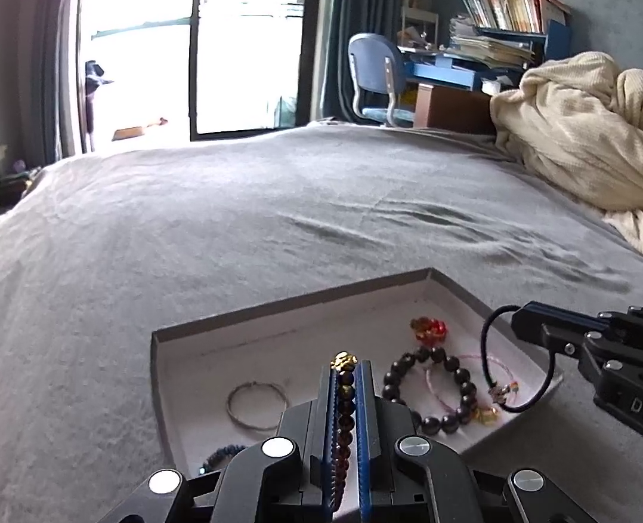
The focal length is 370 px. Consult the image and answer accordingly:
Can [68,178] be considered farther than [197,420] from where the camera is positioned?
Yes

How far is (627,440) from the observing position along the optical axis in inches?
8.41

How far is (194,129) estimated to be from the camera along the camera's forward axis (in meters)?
2.445

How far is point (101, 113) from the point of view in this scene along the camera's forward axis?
2.320 meters

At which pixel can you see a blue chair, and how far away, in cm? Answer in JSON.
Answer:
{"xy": [378, 77], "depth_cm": 137.6}

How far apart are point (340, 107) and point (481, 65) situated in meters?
1.164

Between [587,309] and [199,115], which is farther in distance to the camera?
[199,115]

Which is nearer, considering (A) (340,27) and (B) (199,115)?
(A) (340,27)

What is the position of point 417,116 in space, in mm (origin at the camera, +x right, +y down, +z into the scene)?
(342, -533, 1236)

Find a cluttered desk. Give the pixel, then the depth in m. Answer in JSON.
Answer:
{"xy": [485, 59], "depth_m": 1.151}

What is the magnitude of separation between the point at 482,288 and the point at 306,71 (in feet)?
7.904

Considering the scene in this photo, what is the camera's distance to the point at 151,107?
2.467 m

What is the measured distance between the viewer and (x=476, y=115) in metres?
1.205

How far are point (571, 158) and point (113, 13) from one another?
300.6 cm

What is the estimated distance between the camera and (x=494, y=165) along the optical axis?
1018 mm

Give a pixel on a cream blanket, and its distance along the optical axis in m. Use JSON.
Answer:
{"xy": [605, 142], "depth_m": 0.726}

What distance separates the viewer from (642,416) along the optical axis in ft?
0.264

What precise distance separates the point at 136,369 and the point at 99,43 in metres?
2.980

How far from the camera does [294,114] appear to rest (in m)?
2.517

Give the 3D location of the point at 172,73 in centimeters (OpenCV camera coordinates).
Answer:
(-113.9, -142.4, 235.9)
